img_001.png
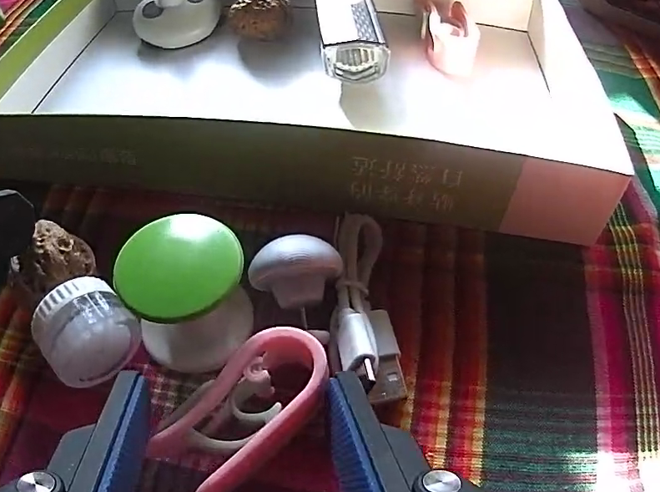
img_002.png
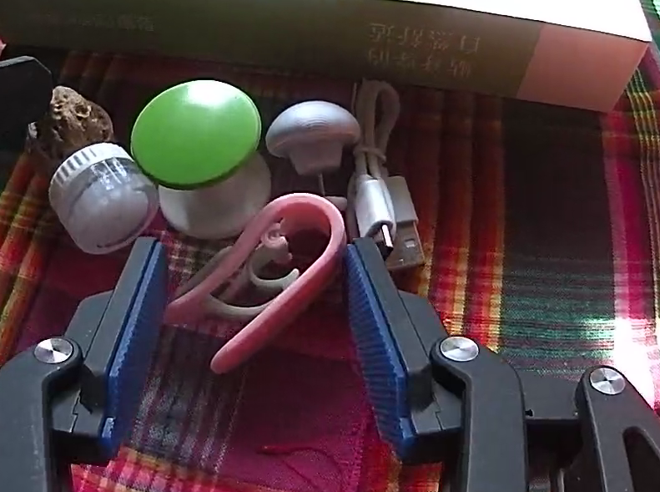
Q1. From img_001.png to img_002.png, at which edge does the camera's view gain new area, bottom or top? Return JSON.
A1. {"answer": "bottom"}

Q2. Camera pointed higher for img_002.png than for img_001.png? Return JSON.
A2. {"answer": "no"}

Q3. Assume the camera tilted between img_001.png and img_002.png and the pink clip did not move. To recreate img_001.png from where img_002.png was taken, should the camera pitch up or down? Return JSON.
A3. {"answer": "up"}

